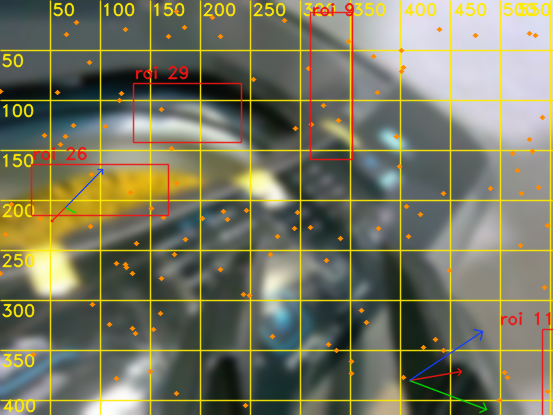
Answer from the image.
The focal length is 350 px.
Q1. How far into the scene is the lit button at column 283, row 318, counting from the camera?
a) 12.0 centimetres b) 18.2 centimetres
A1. a

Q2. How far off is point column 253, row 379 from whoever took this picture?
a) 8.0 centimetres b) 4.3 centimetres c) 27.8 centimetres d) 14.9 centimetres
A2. a

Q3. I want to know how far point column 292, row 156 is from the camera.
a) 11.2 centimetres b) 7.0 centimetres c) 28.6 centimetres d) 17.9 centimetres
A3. d

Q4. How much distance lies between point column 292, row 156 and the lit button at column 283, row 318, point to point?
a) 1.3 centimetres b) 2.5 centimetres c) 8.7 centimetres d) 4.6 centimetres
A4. c

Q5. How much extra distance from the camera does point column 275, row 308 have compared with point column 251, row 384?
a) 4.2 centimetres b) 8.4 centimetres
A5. a

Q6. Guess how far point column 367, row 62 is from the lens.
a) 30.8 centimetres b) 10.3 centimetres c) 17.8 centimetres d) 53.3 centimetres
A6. a

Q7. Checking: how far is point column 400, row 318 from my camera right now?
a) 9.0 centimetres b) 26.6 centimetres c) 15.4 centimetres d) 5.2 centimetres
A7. a

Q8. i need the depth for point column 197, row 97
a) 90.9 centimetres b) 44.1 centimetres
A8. b

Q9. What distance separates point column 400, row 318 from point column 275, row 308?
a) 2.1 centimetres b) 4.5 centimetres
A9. b

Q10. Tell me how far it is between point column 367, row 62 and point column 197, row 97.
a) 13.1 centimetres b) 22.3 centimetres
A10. b

